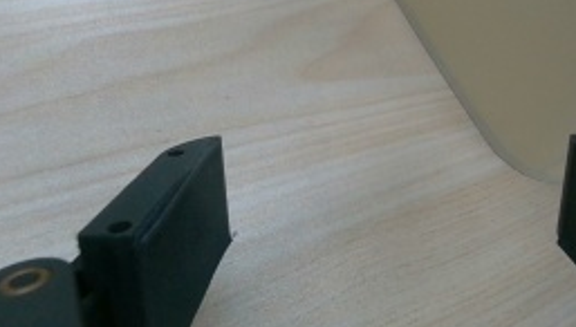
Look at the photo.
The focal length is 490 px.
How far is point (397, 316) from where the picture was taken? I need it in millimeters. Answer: About 133 millimeters from the camera.
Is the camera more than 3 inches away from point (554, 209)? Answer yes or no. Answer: Yes
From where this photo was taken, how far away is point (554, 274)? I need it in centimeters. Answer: Depth: 14.9 centimeters.
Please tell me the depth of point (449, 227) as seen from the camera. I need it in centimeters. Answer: 14.8 centimeters or so.
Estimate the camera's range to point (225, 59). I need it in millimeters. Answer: Estimated at 158 millimeters.
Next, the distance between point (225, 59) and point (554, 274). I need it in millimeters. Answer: I get 127 millimeters.
